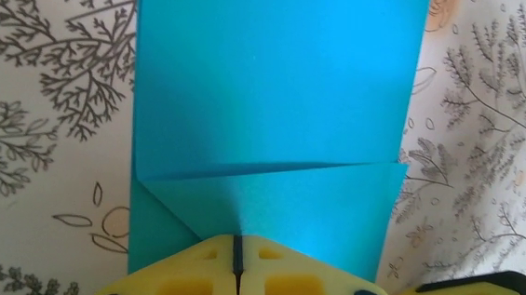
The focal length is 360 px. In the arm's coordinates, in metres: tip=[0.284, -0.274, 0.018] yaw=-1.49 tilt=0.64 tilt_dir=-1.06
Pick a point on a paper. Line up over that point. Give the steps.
Paper: at (284, 53)
Going straight down, the gripper lands at: (229, 245)
Offset right in the image ≈ 0.016 m
Offset up in the image ≈ 0.051 m
Image right, in the arm's axes = (cos(yaw), sin(yaw)) = (cos(-1.49), sin(-1.49)) = (0.081, -0.997)
Image up, in the arm's axes = (-sin(yaw), cos(yaw)) = (0.997, 0.081)
Move = offset right × image right + offset up × image up = 0.016 × (0.081, -0.997) + 0.051 × (0.997, 0.081) = (0.052, -0.012) m
New position = tip + move = (0.284, -0.274) + (0.052, -0.012) = (0.336, -0.286) m
Length of the move = √(0.052² + (-0.012)²) = 0.053 m
Lined up already (within 0.02 m)? 0.053 ≥ 0.02, so no
